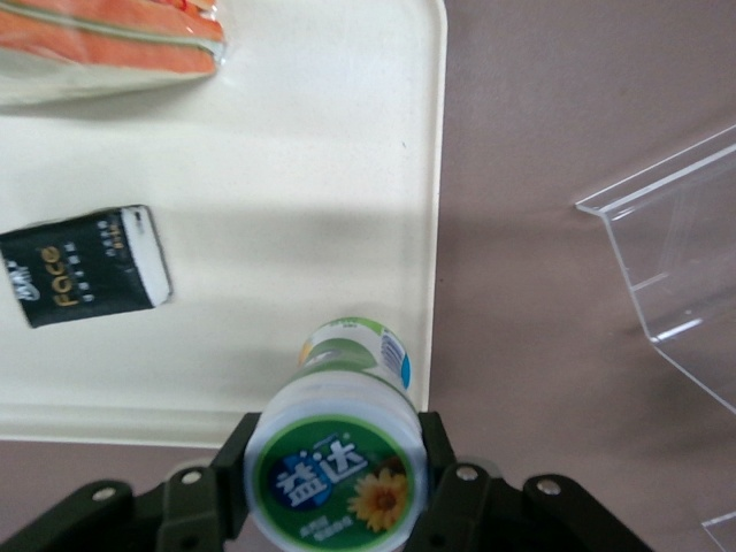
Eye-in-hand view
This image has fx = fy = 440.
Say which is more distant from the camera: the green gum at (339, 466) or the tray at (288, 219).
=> the tray
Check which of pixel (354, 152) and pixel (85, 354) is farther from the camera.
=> pixel (85, 354)
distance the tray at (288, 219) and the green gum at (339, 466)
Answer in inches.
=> about 6.1 inches
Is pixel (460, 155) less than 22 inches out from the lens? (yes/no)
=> yes
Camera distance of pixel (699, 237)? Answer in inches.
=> about 9.5 inches
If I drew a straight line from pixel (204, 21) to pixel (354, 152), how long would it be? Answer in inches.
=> about 3.7 inches
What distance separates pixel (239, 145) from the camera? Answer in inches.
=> about 9.3 inches
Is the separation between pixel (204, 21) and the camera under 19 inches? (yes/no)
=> yes
